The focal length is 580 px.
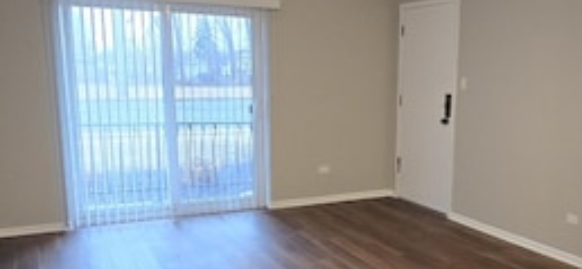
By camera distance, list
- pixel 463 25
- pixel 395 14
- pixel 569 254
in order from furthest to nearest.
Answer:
pixel 395 14, pixel 463 25, pixel 569 254

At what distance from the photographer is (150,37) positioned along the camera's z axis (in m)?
5.21

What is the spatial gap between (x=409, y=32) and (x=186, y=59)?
2141 mm

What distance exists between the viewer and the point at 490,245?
4.41 m

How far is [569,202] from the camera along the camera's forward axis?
12.8 feet

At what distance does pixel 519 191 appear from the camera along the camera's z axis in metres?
4.39

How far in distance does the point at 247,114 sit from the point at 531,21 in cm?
271

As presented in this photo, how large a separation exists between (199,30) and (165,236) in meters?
1.79

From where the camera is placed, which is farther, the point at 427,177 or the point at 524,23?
the point at 427,177

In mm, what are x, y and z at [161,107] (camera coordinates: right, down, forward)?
(-1044, -215, 5305)

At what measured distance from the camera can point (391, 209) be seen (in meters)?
5.64

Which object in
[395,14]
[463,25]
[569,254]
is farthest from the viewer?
[395,14]

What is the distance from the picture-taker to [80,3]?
4994mm

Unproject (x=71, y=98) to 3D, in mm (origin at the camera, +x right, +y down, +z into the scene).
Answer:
(-1661, -264, 5031)

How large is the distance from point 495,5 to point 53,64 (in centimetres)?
349

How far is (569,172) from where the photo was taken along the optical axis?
154 inches

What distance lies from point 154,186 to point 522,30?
3.37 m

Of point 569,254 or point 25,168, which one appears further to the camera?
point 25,168

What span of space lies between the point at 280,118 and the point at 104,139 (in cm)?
153

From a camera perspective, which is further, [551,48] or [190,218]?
[190,218]

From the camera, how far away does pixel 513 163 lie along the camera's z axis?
4460mm

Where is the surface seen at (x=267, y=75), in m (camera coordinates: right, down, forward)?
(-0.17, -0.53, 5.61)

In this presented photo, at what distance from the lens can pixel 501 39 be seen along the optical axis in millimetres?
4526
